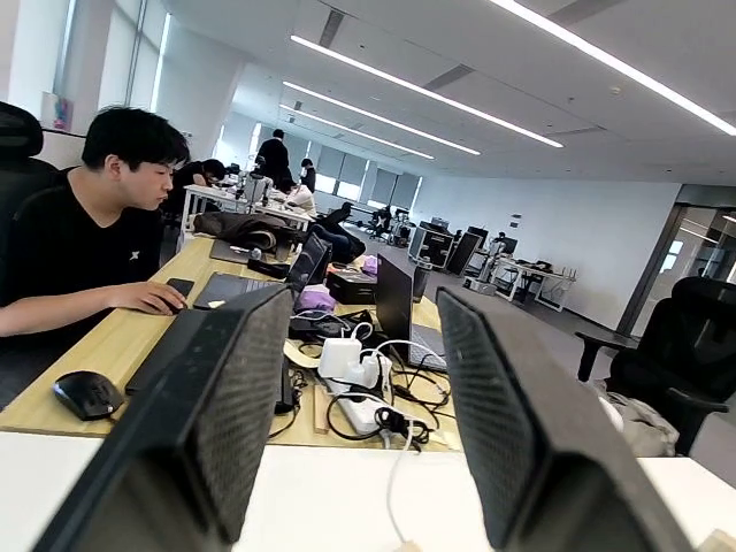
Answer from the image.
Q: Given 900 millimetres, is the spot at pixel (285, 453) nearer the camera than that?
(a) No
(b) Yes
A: (b)
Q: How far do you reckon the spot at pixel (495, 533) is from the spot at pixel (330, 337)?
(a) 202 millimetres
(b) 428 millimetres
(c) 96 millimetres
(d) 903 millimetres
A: (d)
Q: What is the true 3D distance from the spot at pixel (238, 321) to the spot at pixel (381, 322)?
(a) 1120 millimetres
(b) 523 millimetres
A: (a)
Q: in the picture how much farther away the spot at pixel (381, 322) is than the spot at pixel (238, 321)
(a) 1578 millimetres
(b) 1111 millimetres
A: (b)
